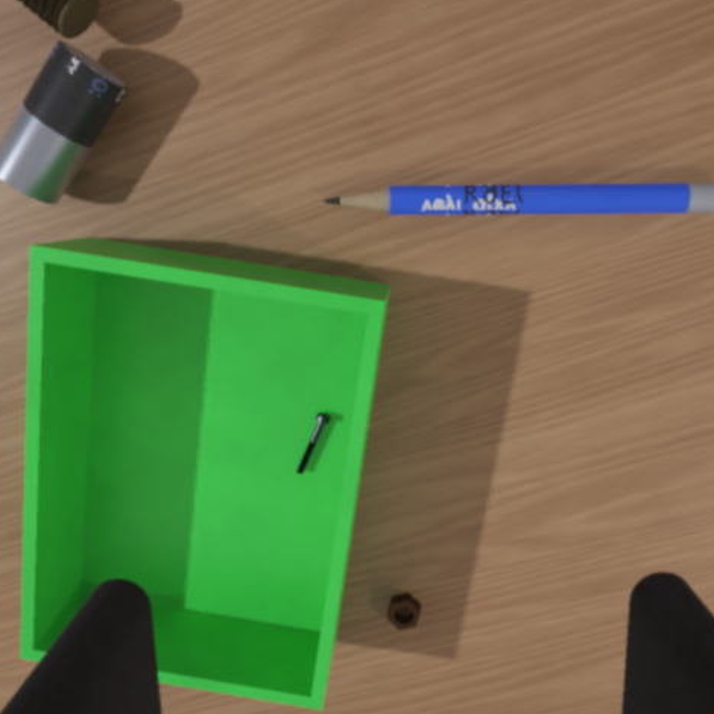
straight-line distance the tray at (196,454) to the battery at (56,123): 13.3 cm
d(the nut at (400,619), the bolt at (313,439)): 8.9 cm
the bolt at (313,439) depth: 28.5 cm
the battery at (56,123)/the spot at pixel (532,632) closer to camera: the battery at (56,123)
